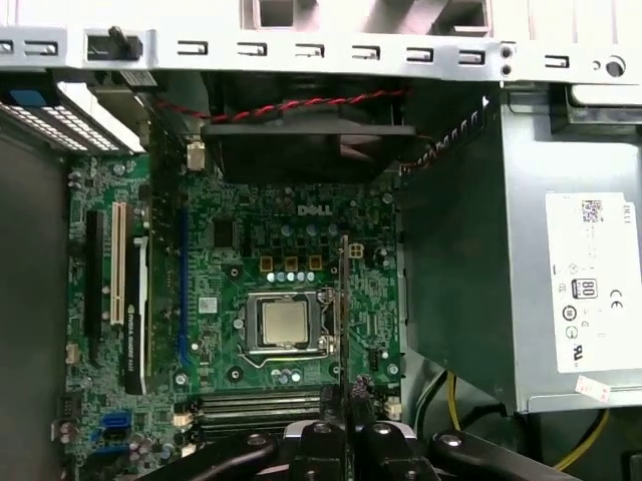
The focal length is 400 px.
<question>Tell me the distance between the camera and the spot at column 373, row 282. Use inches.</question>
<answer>12.2 inches</answer>
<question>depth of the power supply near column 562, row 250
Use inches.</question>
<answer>6.8 inches</answer>
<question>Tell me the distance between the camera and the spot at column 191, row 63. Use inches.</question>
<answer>5.8 inches</answer>
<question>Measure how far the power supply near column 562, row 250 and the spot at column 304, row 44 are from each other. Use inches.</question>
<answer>5.5 inches</answer>
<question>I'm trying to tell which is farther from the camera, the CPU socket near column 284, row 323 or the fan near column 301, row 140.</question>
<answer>the CPU socket</answer>
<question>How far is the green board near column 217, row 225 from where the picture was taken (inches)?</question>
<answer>11.8 inches</answer>
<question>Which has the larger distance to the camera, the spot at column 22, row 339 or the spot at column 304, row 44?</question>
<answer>the spot at column 22, row 339</answer>
